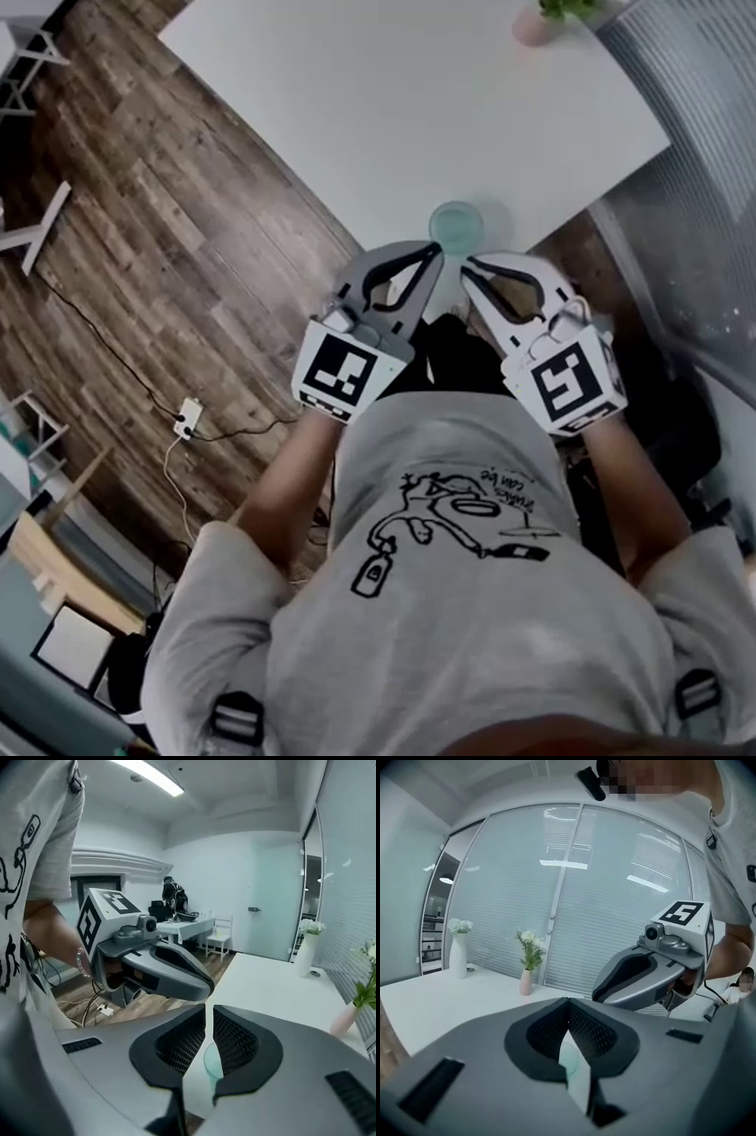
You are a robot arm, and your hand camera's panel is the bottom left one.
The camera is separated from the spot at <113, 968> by 14 cm.
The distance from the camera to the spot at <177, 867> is 246 cm.
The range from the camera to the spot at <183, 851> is 224 cm.
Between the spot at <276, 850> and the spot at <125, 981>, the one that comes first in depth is the spot at <125, 981>.
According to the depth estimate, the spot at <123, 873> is 218 cm from the camera.
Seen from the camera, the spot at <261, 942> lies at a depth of 192 cm.
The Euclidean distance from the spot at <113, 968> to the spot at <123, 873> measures 289 cm.
